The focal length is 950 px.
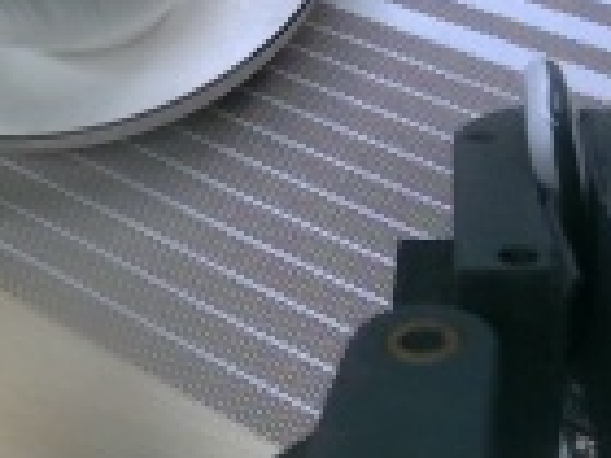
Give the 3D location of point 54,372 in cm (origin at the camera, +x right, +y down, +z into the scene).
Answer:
(-7.1, 4.1, 30.0)

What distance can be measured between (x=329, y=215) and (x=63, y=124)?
3.90 inches

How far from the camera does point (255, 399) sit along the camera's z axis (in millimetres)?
282

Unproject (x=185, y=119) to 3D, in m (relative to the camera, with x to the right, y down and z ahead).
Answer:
(-0.041, -0.040, 0.348)

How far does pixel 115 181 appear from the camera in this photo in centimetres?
33.7

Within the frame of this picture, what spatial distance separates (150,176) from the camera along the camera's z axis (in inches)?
13.21

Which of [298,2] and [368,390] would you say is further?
[298,2]

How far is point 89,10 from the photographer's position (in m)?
0.310

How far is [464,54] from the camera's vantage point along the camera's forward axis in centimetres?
34.1

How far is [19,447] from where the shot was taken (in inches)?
11.40

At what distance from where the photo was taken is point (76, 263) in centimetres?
32.1

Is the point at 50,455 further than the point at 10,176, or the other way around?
the point at 10,176

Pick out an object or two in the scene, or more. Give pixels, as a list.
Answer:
- thin white utensil (547, 115)

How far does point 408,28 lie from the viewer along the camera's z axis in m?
0.353

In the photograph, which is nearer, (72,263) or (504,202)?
(504,202)

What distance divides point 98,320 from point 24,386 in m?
0.027

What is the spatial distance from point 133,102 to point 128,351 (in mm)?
92

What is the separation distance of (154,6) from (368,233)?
0.349ft
